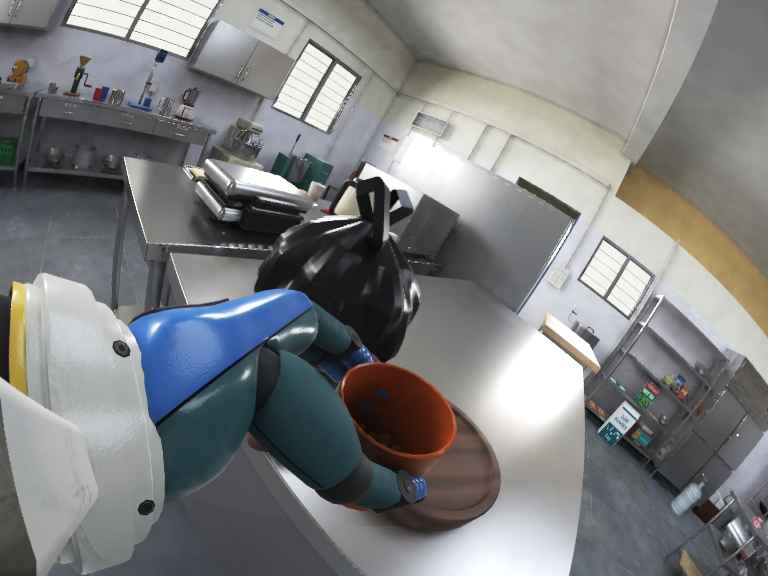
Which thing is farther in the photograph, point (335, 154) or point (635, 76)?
point (335, 154)

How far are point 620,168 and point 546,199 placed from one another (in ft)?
11.531

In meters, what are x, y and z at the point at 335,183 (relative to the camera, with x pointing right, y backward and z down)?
(-0.850, -5.058, -1.830)

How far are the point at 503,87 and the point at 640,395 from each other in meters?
4.729

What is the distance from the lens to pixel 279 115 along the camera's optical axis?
11.318 feet

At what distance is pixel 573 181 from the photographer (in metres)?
3.324

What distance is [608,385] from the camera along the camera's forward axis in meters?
3.136

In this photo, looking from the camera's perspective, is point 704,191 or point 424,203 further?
point 704,191

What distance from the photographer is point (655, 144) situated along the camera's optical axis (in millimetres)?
2374

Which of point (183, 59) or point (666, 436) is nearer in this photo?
point (183, 59)

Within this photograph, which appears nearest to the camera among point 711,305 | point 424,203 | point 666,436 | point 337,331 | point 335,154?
point 337,331

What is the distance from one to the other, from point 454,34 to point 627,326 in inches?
176.11

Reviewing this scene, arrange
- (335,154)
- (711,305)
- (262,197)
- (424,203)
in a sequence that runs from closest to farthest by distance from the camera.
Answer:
(262,197) → (424,203) → (711,305) → (335,154)

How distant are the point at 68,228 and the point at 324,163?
3.235m

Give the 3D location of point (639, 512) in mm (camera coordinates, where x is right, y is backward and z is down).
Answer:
(2462, -1584, 2164)

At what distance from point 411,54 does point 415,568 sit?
595.8 centimetres

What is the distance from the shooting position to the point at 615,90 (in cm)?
211.5

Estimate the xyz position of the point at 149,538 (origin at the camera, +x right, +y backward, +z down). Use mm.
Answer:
(-718, -495, 767)

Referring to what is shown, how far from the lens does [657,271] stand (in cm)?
277.0

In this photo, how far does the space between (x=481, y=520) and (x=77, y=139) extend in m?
3.924

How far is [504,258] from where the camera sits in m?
1.586

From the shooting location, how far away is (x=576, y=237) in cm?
336.4

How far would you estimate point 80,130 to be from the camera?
1632 millimetres
